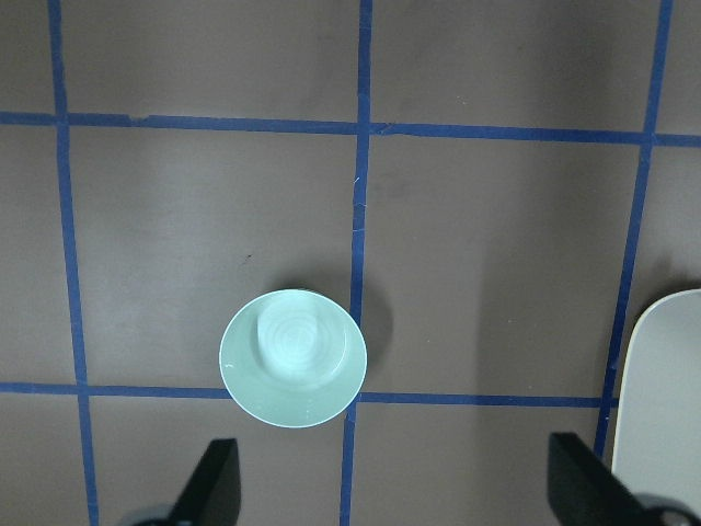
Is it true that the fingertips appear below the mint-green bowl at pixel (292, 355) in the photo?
Yes.
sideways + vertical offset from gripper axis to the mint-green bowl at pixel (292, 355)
The alignment correction needed for the mint-green bowl at pixel (292, 355) in the gripper's frame is 2.6 inches left and 2.0 inches down.
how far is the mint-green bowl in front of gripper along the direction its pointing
Along where the gripper points, the separation between its tips and the mint-green bowl is 11.3 inches.
